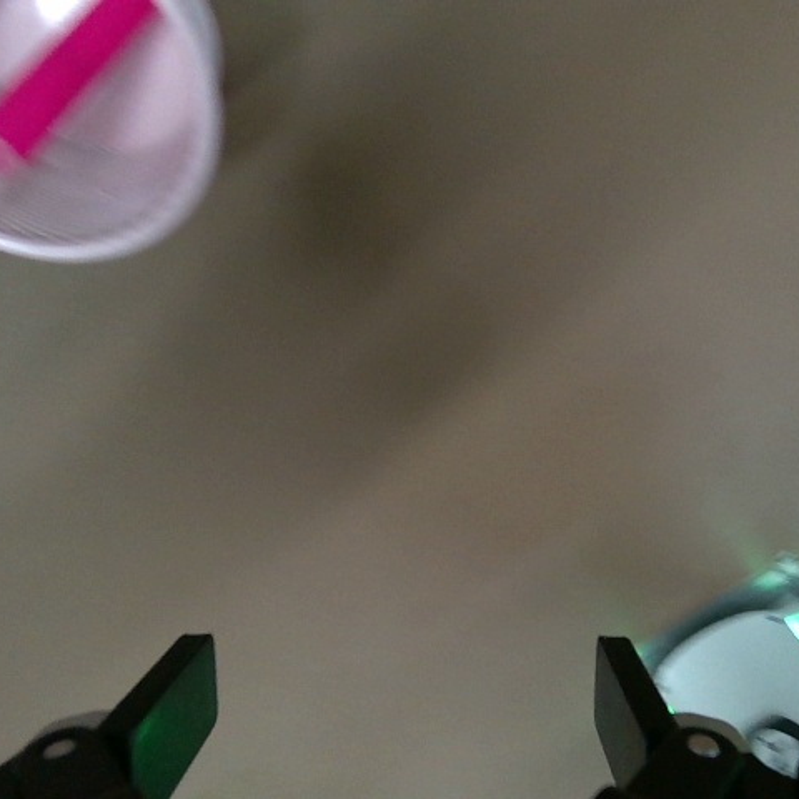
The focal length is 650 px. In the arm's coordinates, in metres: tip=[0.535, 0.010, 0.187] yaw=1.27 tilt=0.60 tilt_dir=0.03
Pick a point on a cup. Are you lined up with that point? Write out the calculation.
Cup: at (197, 167)
Spot straight below the gripper: (339, 305)
Gap right in the picture ≈ -0.037 m
Gap up in the picture ≈ 0.095 m
Picture right, in the arm's axes = (cos(yaw), sin(yaw)) = (cos(1.27), sin(1.27)) = (0.296, 0.955)
Picture up, in the arm's axes = (-sin(yaw), cos(yaw)) = (-0.955, 0.296)
Move = gap right * picture right + gap up * picture up = -0.037 * (0.296, 0.955) + 0.095 * (-0.955, 0.296) = (-0.102, -0.007) m
Goal = tip + move = (0.535, 0.010) + (-0.102, -0.007) = (0.433, 0.003) m
Distance to move = sqrt((-0.102)^2 + (-0.007)^2) = 0.102 m
Lined up (within 0.02 m)? 0.102 >= 0.02, so no
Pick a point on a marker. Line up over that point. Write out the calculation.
Marker: at (64, 85)
Spot straight below the gripper: (339, 305)
Gap right in the picture ≈ -0.073 m
Gap up in the picture ≈ 0.113 m
Picture right, in the arm's axes = (cos(yaw), sin(yaw)) = (cos(1.27), sin(1.27)) = (0.296, 0.955)
Picture up, in the arm's axes = (-sin(yaw), cos(yaw)) = (-0.955, 0.296)
Move = gap right * picture right + gap up * picture up = -0.073 * (0.296, 0.955) + 0.113 * (-0.955, 0.296) = (-0.130, -0.036) m
Goal = tip + move = (0.535, 0.010) + (-0.130, -0.036) = (0.405, -0.026) m
Distance to move = sqrt((-0.130)^2 + (-0.036)^2) = 0.135 m
Lined up to begin with (within 0.02 m)? 0.135 >= 0.02, so no
